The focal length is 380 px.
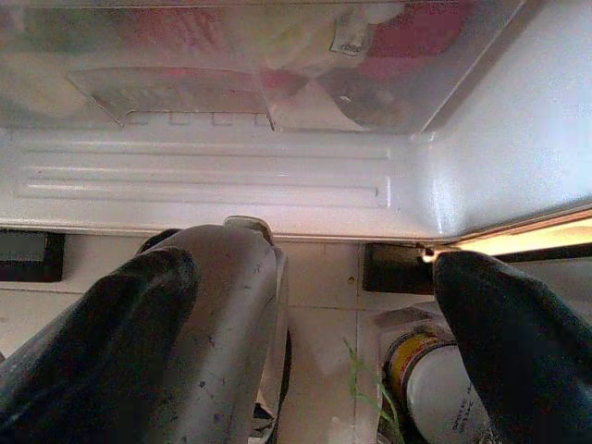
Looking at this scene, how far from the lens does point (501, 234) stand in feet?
1.024

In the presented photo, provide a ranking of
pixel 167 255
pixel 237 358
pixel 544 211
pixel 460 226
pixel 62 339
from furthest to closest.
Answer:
pixel 460 226 → pixel 544 211 → pixel 237 358 → pixel 167 255 → pixel 62 339

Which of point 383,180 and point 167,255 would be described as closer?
point 167,255

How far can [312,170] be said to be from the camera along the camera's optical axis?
42.4 centimetres

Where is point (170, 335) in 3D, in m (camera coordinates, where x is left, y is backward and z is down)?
(0.029, -0.088, 0.028)

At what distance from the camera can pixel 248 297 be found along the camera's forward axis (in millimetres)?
134

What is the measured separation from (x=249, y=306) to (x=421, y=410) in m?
0.205

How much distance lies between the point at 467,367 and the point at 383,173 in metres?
0.346

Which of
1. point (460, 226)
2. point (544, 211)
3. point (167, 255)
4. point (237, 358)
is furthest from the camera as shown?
point (460, 226)

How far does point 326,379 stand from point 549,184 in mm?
412

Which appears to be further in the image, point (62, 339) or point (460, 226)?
point (460, 226)

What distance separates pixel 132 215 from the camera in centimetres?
43.9

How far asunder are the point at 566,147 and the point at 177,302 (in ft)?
0.790

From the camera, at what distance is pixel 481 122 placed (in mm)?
318

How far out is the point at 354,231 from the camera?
425mm

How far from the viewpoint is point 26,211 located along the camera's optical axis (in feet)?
1.480

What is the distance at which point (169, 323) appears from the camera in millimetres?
86

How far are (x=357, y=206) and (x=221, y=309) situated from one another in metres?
0.321

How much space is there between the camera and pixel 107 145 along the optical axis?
1.364ft

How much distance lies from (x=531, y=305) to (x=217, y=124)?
386 mm

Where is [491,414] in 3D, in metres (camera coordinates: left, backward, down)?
(-0.041, -0.079, 0.041)

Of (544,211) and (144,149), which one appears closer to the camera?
(544,211)

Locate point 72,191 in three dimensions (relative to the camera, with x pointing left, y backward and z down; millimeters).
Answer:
(267, -446, -30)
